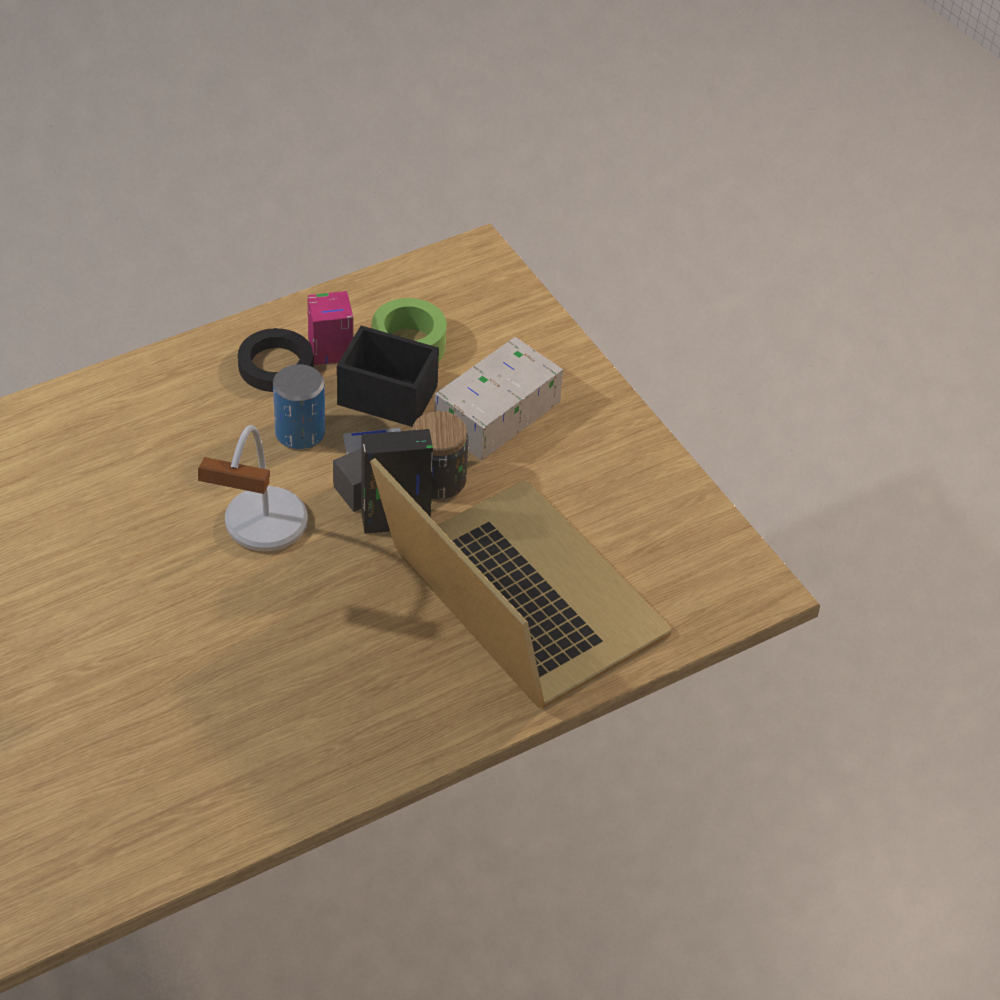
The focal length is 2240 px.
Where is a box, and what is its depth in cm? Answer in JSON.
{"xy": [502, 395], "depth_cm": 328.8}
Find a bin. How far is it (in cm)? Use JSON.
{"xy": [387, 376], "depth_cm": 339.8}
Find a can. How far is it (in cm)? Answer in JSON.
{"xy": [299, 406], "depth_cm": 322.0}
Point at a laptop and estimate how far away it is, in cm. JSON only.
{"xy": [534, 577], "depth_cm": 313.3}
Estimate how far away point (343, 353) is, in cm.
340.4
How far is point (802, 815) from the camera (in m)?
3.999
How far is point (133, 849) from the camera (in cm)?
282.0
